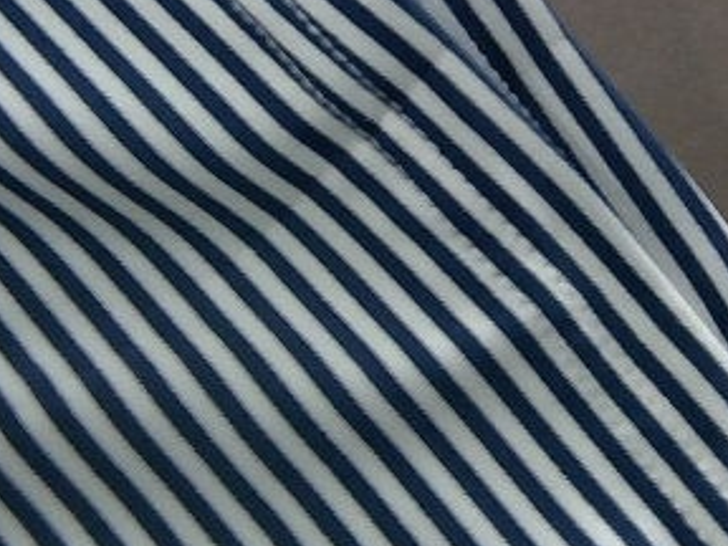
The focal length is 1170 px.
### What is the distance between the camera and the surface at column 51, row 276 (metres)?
0.184 m

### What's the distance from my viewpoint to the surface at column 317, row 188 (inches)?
7.0 in

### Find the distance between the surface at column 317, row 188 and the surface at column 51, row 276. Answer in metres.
0.043 m

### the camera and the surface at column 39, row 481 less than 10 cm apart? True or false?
false

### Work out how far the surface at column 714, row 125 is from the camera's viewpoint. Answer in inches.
7.3 in

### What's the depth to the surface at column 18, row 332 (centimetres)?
18.2 cm

